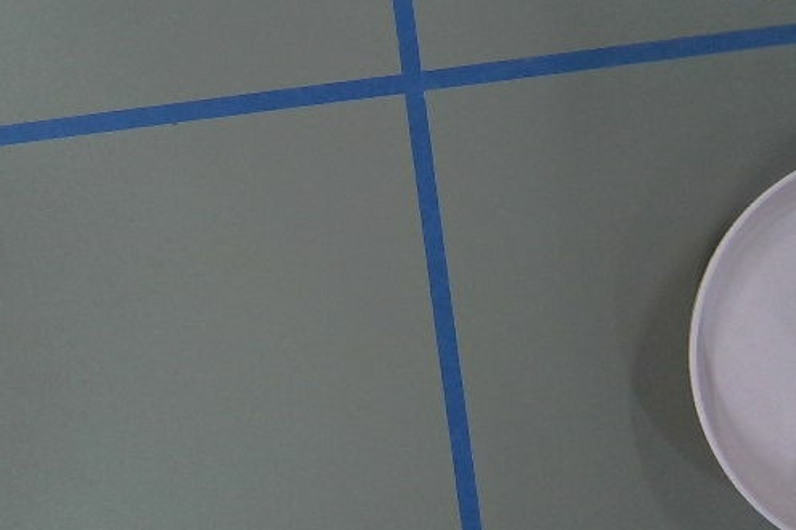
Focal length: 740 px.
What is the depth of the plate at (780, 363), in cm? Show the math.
True size ~ 16.1 cm
Opposite edges: (774, 185), (774, 524)
Apparent size = 524 - 185 = 339 px
Depth = focal length * true size / apparent size = 740 * 16.1 / 339 = 35.1 cm
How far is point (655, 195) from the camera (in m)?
0.383
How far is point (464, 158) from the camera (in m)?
0.384
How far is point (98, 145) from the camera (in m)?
0.386
